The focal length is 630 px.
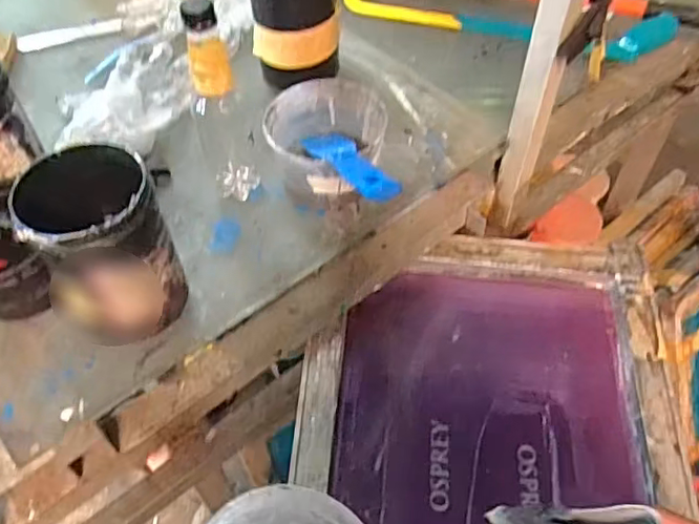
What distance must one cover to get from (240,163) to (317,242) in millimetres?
146

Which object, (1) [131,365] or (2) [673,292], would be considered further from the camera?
(2) [673,292]

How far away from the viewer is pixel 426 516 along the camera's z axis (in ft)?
2.048

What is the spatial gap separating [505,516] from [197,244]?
1.309 ft

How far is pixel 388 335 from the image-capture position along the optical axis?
73.8 cm

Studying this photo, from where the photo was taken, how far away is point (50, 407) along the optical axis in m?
0.557

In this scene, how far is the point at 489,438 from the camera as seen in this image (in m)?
0.671

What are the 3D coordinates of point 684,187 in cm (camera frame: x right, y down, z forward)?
(67.0, -14.9, 128.8)

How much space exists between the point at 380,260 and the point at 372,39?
0.349 m

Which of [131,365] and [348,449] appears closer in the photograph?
[131,365]

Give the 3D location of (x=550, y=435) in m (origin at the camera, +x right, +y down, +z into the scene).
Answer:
(0.213, 0.184, 0.673)

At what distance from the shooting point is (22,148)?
645 mm

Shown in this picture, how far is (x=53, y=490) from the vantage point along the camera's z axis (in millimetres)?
565

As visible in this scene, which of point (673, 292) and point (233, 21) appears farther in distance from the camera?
point (673, 292)

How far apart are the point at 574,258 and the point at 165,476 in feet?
1.724

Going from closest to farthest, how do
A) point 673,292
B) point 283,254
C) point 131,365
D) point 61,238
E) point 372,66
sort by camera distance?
point 61,238
point 131,365
point 283,254
point 372,66
point 673,292

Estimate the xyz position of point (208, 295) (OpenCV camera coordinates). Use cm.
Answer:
(-14.1, 3.4, 62.6)

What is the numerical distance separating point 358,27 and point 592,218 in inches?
22.27

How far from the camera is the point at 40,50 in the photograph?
0.897 meters

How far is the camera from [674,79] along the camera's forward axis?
931 mm

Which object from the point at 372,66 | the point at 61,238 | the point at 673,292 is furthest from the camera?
the point at 673,292

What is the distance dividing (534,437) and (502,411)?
4.2 centimetres

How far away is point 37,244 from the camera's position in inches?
18.61
